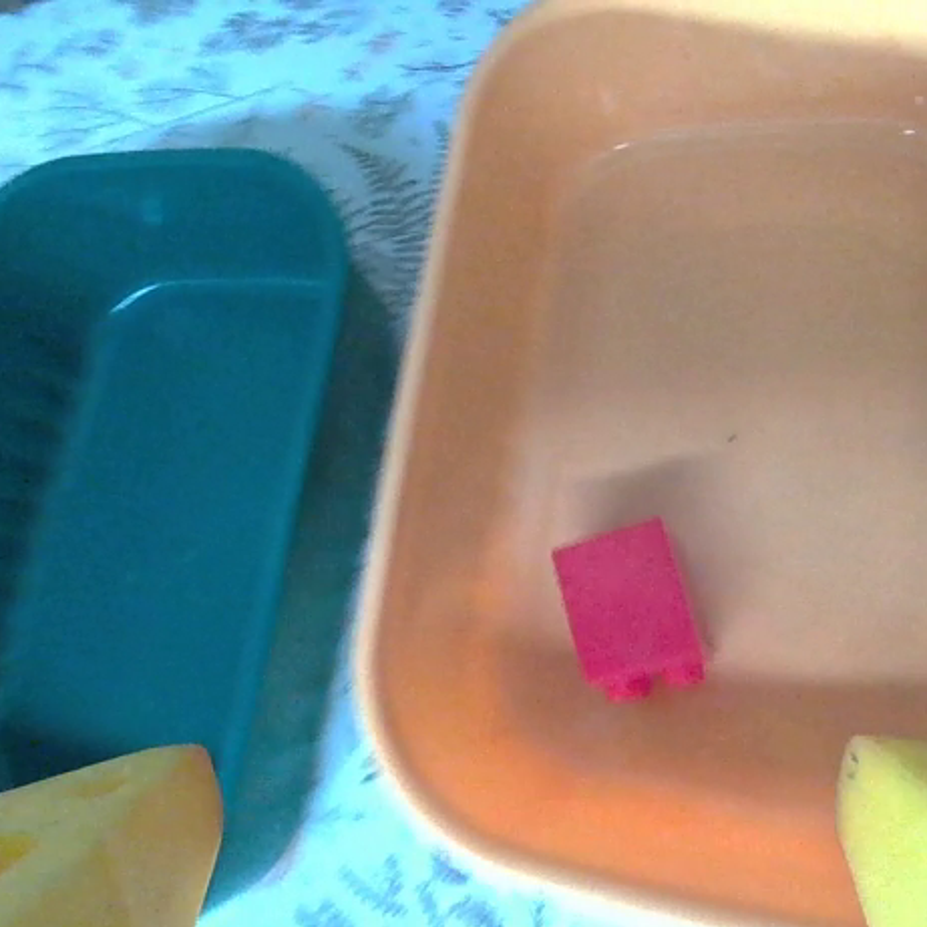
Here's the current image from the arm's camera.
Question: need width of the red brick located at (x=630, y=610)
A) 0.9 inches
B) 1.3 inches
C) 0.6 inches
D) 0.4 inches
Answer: B) 1.3 inches

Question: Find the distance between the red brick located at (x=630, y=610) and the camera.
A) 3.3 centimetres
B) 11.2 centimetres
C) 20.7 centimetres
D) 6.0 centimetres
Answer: C) 20.7 centimetres

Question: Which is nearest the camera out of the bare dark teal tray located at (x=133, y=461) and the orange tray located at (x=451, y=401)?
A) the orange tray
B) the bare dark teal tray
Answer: A) the orange tray

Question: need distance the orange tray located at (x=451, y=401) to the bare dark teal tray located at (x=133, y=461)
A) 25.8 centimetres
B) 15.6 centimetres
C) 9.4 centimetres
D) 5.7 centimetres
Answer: B) 15.6 centimetres

